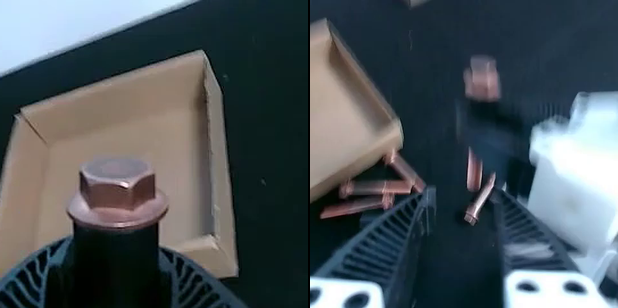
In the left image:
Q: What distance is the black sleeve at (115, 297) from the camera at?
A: 4.6 in.
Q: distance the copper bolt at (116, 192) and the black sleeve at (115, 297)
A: 1.0 in.
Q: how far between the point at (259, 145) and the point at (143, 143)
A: 3.5 in.
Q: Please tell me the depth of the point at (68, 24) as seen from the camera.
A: 18.8 in.
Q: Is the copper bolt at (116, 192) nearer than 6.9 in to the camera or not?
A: Yes.
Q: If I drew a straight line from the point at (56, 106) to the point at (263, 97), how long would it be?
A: 6.0 in.
